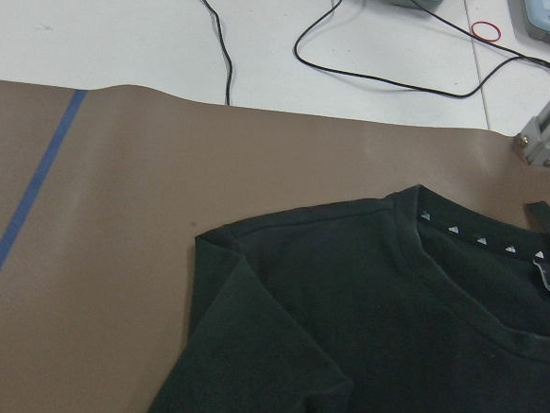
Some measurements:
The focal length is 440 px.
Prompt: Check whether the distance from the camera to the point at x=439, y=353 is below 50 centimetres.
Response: yes

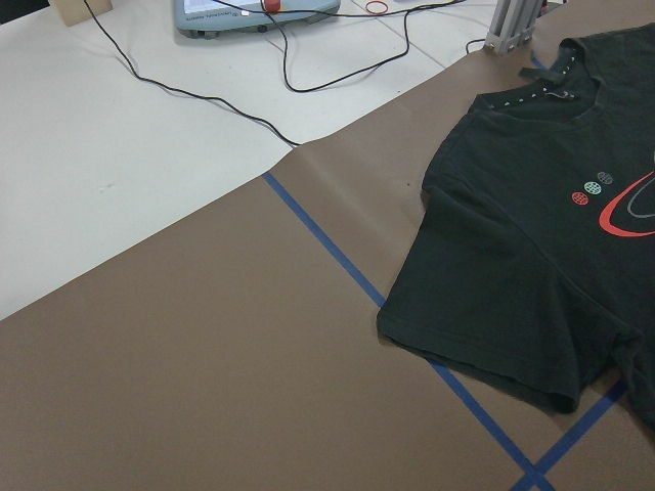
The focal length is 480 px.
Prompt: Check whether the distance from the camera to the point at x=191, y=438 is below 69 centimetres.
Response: yes

